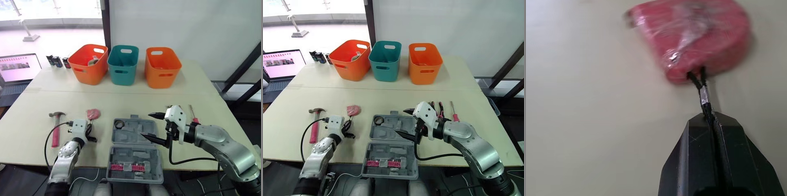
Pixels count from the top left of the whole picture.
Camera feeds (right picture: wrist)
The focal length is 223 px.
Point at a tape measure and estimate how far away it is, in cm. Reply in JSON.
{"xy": [693, 35], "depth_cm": 11.3}
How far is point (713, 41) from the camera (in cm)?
11.1
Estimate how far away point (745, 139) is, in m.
0.072
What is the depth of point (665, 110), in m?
0.104
